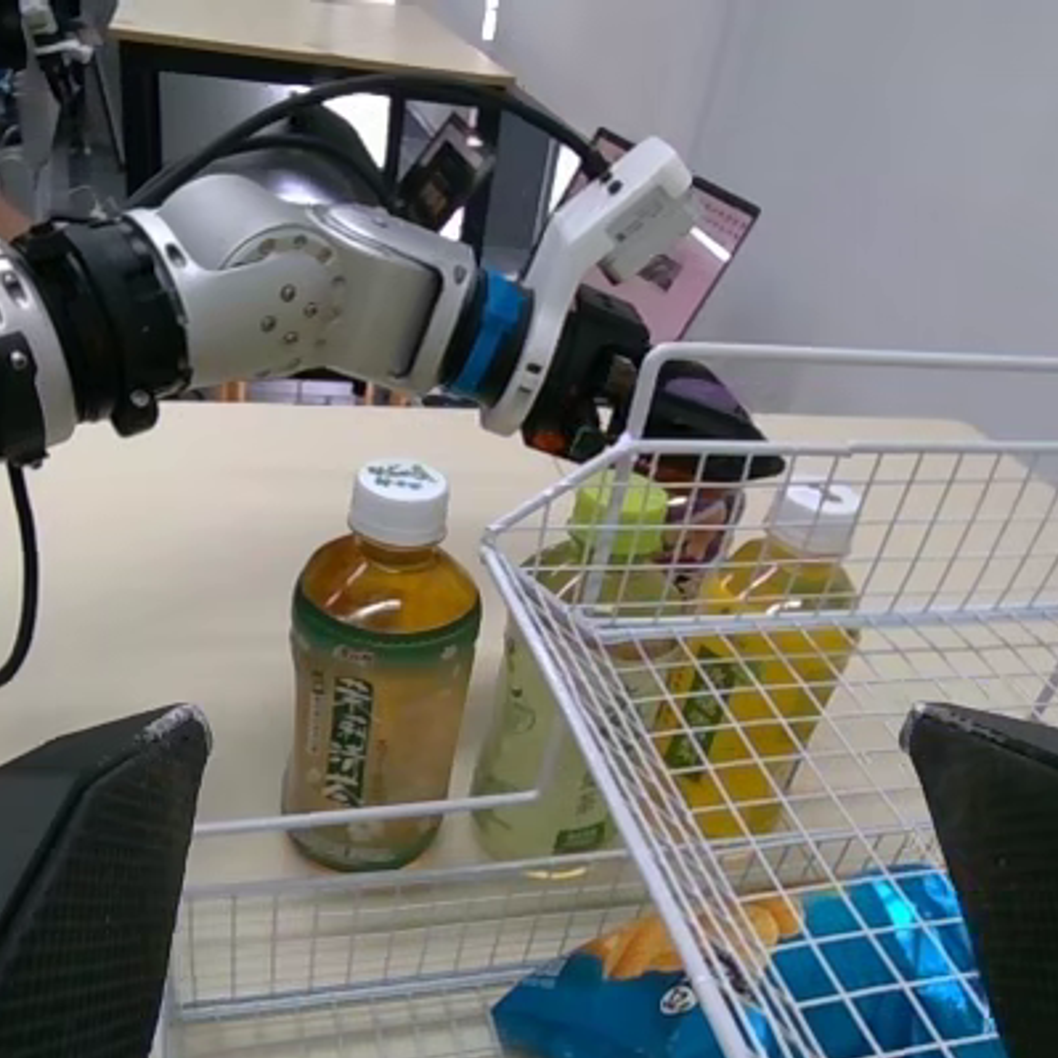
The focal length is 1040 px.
<question>Give the 3D coordinates of the yellow bottle relative to the camera origin, in m, with the axis convention x forward, y left, z up.</question>
<answer>(0.350, -0.089, -0.022)</answer>
